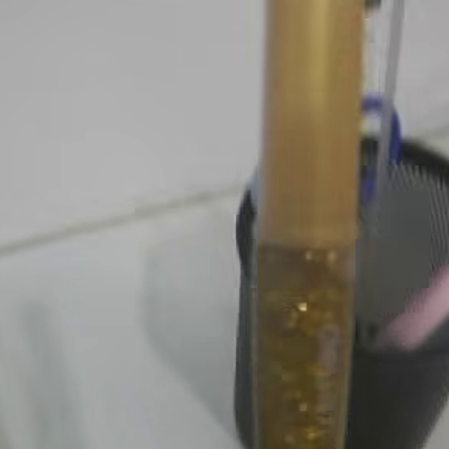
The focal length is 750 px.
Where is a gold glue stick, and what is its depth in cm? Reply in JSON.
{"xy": [308, 379], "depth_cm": 9.9}
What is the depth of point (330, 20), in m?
0.088
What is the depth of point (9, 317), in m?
0.335
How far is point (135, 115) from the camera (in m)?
0.419
